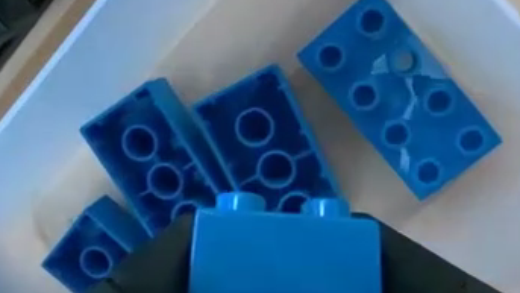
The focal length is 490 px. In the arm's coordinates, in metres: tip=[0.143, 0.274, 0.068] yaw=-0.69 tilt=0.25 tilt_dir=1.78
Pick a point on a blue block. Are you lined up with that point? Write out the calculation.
Blue block: pixel (284, 264)
Where the gripper would land: (276, 240)
Error right in the picture ≈ 0.005 m
Error up in the picture ≈ 0.005 m (measured in the arm's xy plane; from this camera angle, the point appears below the landing spot)
Picture right, in the arm's axes = (cos(yaw), sin(yaw)) = (cos(-0.69), sin(-0.69)) = (0.771, -0.637)
Picture up, in the arm's axes = (-sin(yaw), cos(yaw)) = (0.637, 0.771)
Move = error right × picture right + error up × picture up = 0.005 × (0.771, -0.637) + 0.005 × (0.637, 0.771) = (0.007, 0.001) m
Goal = tip + move = (0.143, 0.274) + (0.007, 0.001) = (0.150, 0.275) m
Distance to move = √(0.007² + 0.001²) = 0.007 m
Lined up (within 0.02 m)? 0.007 < 0.02, so yes
